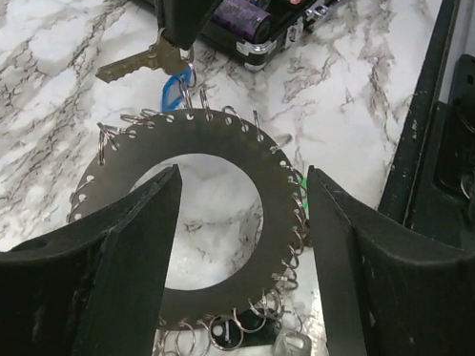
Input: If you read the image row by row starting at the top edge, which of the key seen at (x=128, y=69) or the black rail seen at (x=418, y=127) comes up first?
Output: the key
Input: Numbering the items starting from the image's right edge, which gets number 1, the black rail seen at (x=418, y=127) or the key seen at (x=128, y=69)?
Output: the black rail
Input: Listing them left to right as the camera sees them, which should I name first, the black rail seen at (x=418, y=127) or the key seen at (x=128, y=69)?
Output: the key
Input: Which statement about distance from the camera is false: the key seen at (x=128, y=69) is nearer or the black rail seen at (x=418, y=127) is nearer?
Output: the black rail is nearer
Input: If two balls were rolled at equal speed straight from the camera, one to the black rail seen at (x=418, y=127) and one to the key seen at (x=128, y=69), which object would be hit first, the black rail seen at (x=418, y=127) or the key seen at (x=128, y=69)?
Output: the key
